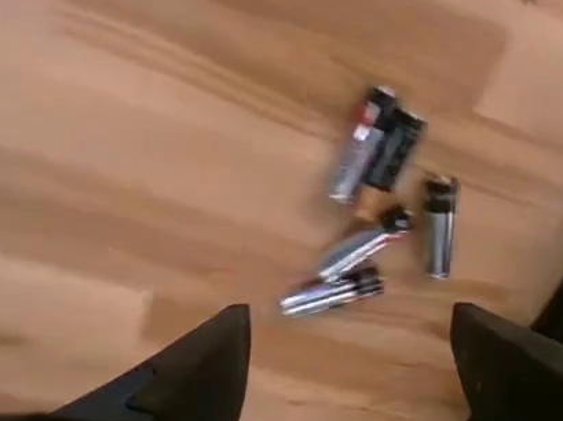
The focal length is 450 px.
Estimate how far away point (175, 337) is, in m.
0.234
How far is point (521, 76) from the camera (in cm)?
18.7
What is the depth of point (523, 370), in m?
0.076
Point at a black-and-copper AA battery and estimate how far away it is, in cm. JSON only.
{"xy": [442, 187], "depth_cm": 20.3}
